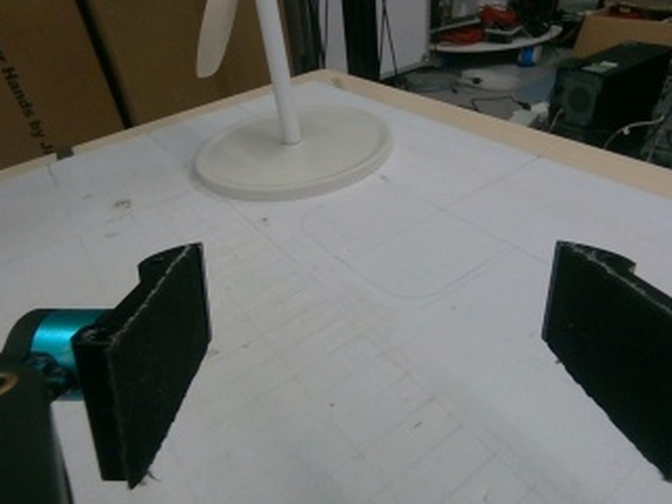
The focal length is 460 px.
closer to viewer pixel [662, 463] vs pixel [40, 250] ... pixel [662, 463]
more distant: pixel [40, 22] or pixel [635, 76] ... pixel [635, 76]
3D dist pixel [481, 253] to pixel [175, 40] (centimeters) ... 157
